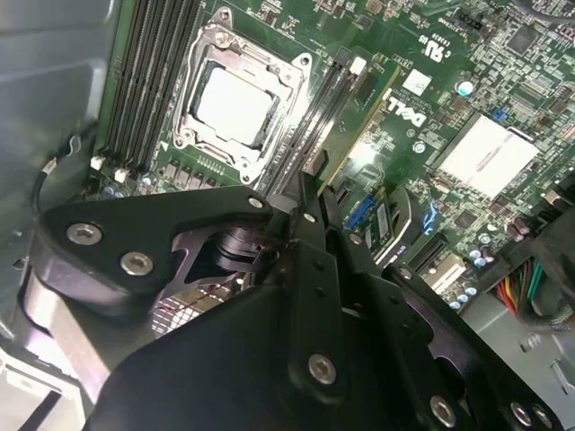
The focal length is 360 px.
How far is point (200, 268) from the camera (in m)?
0.10
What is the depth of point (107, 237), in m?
0.07
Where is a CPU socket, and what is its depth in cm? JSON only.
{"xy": [240, 96], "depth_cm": 23.2}
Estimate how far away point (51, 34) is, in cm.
18.5
